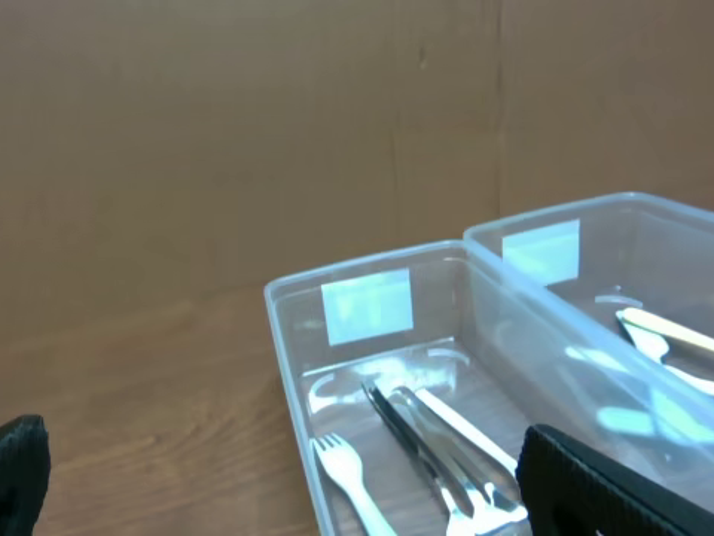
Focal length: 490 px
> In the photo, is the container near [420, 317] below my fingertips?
No
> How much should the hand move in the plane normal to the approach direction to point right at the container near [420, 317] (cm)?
Right: 12.3 centimetres, down: 16.7 centimetres
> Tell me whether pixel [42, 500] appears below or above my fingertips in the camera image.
Below
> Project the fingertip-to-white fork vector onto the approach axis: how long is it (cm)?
17.6 centimetres
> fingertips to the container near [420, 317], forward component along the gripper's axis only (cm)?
31.5 centimetres
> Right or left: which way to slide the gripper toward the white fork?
Right
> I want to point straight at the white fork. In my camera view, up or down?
Down
